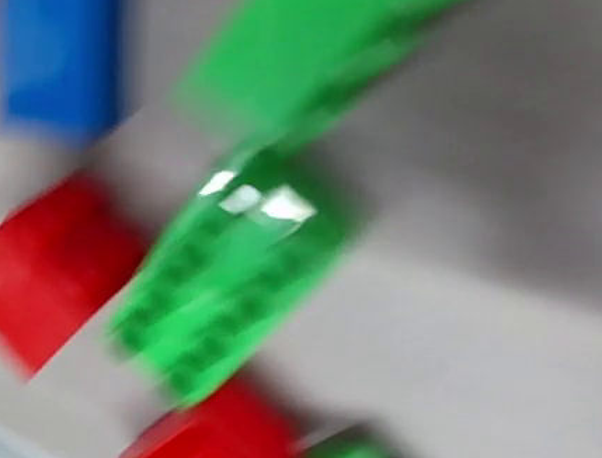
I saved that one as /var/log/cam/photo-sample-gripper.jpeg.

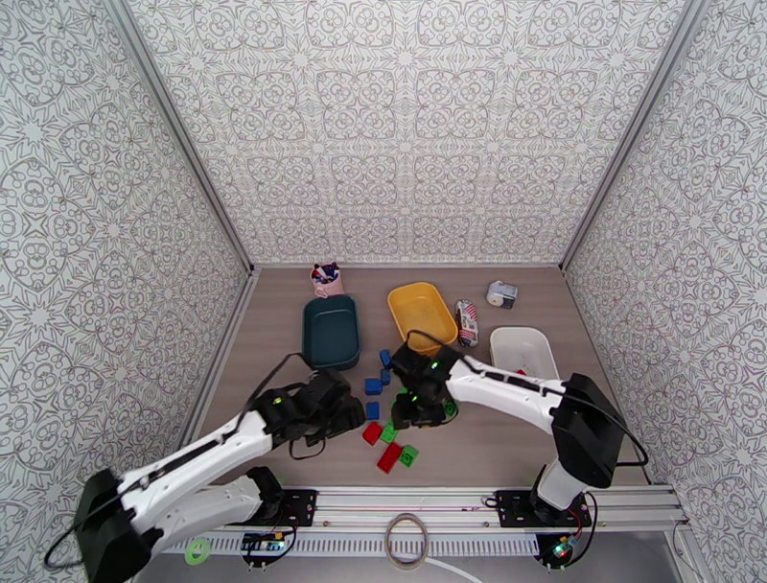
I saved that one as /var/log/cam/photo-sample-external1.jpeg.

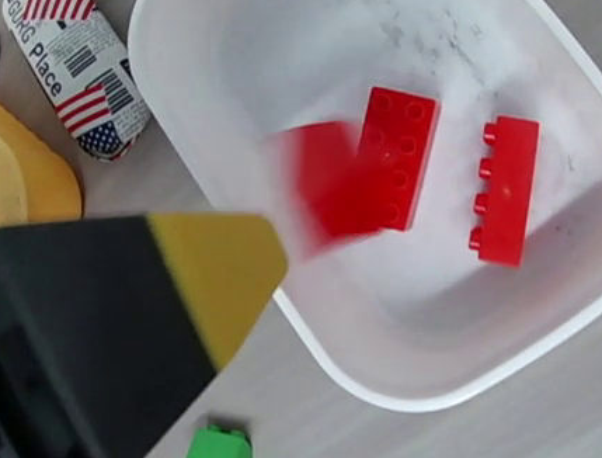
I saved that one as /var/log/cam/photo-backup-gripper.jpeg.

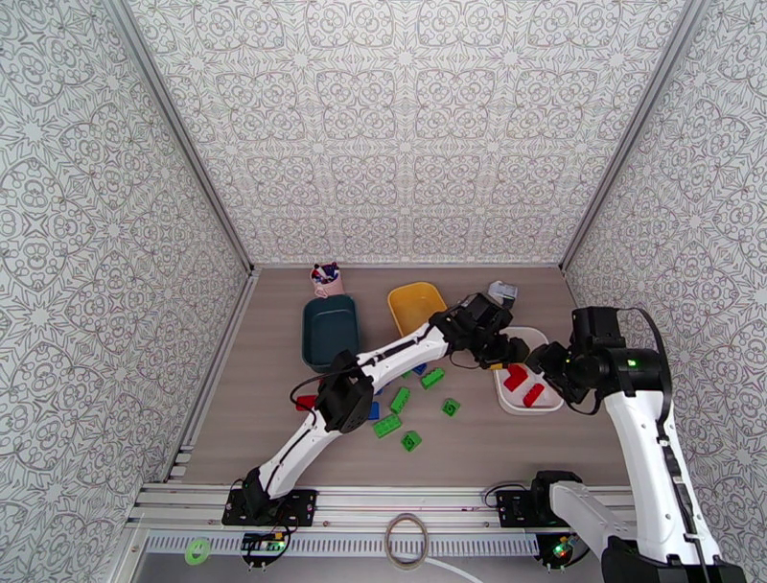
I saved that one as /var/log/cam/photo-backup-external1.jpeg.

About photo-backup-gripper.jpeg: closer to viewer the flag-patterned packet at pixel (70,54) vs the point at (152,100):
The point at (152,100).
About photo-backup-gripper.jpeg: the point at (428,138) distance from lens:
26.7 cm.
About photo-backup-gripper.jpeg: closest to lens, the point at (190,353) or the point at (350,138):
The point at (190,353).
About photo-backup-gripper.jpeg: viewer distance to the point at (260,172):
30.0 cm.
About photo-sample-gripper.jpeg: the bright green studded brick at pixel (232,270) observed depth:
12.1 cm.
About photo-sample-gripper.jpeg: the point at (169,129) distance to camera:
13.6 cm.
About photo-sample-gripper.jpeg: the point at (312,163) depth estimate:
12.8 cm.
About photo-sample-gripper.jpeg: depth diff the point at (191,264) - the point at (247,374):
-3.6 cm.
